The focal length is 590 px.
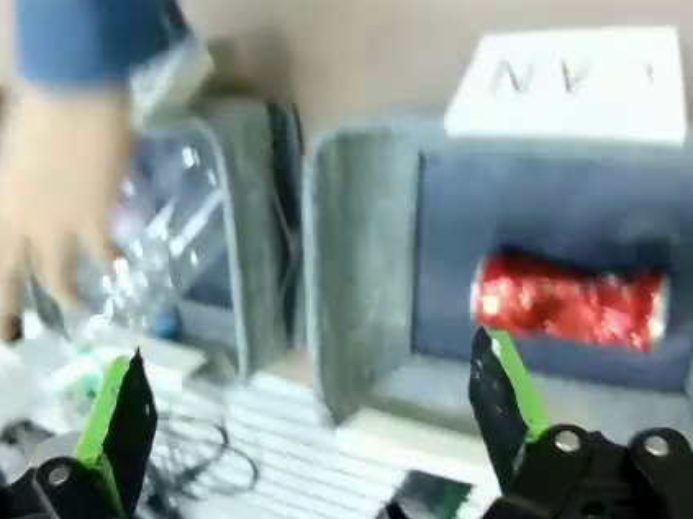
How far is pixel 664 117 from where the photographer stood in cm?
26.6

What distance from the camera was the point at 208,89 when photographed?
493 mm

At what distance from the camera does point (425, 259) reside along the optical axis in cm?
44.4

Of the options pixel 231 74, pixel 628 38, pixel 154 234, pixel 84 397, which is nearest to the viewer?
pixel 628 38

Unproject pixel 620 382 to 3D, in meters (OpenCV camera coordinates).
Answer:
(0.199, 0.090, 0.399)

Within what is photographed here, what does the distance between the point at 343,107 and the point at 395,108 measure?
43 mm

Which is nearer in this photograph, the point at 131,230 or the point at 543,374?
the point at 543,374

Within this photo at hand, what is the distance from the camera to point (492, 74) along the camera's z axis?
1.078 feet

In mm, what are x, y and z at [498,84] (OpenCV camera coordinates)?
(87, -97, 320)

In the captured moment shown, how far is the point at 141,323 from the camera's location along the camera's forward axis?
569 mm

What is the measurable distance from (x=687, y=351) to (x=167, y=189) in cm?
46.1

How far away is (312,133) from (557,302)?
8.89 inches

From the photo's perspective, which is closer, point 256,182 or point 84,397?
point 256,182

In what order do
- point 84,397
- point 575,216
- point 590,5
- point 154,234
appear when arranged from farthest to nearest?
point 84,397
point 154,234
point 575,216
point 590,5

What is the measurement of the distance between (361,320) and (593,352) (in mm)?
174

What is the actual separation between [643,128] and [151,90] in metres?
0.337

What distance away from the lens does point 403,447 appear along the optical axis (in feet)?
1.270

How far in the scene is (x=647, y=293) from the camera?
0.340m

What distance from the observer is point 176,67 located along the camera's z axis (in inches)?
16.76

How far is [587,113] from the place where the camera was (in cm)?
28.5

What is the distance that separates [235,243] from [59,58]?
0.184 meters

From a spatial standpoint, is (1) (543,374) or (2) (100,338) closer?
(1) (543,374)

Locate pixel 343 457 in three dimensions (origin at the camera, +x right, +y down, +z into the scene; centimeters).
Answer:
(-0.1, 25.1, 73.2)
